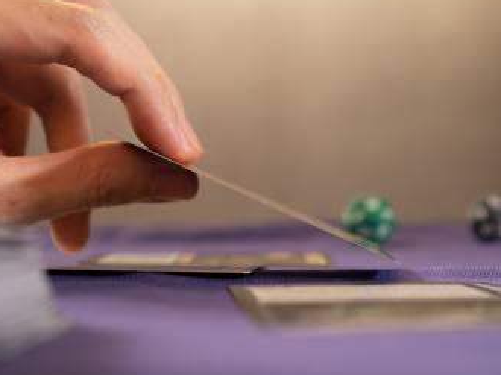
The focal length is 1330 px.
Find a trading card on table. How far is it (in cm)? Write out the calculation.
Location: (201, 260)
Edge pixels: (52, 269), (328, 260)
Size in the image = √((328 - 52)² + (269 - 260)²) = 276 px
Actual size ≈ 7.8 cm
Distance from the camera = focal length × actual size / size in the image = 1330 × 7.8 / 276 = 37.6 cm
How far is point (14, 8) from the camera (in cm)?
33.6
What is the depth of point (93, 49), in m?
0.34
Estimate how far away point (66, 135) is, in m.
0.42
